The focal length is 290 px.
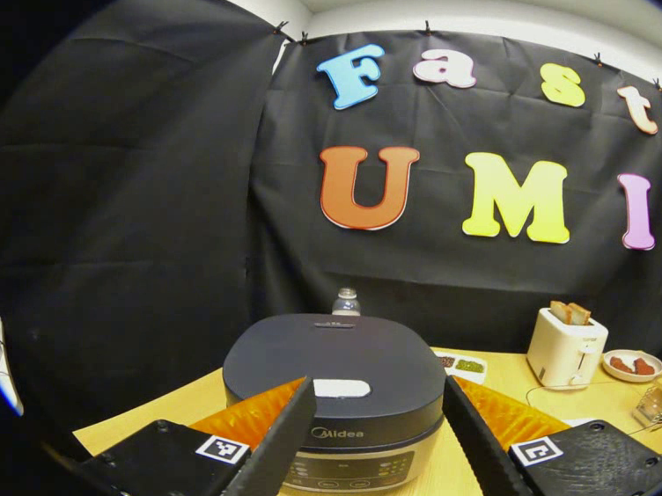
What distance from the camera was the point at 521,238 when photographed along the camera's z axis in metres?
0.682

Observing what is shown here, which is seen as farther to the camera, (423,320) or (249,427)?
(423,320)

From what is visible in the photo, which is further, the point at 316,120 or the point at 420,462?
the point at 316,120

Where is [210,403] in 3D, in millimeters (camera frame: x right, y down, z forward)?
(-228, 292, 384)

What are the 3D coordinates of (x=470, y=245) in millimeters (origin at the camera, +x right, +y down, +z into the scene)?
(399, -10, 737)

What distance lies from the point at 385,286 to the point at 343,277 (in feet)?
0.432

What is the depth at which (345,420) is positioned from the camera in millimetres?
160

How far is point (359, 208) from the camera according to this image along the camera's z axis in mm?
849

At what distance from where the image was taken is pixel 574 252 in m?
0.604

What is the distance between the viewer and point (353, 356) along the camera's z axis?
0.258m

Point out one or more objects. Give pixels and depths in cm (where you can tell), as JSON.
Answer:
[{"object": "closed rice cooker", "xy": [334, 399], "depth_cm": 18.2}, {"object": "chopstick holder", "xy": [657, 402]}]

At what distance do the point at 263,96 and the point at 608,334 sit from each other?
62.04 inches

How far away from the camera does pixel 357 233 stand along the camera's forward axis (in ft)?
2.788

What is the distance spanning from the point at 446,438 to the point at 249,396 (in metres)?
0.324

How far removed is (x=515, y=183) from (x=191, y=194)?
3.218 ft

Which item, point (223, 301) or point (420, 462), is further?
point (223, 301)

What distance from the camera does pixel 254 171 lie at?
3.072 ft

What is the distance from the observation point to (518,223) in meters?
0.685
